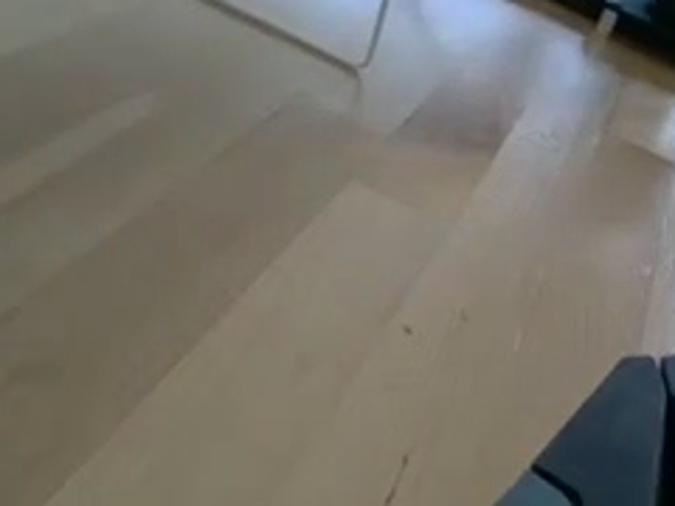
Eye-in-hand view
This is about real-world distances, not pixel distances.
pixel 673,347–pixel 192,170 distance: 8.1 in
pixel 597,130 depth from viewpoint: 20.3 in
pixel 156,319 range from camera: 12.0 in
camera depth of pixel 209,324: 12.1 in
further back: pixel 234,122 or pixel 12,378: pixel 234,122
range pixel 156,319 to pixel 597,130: 12.1 in
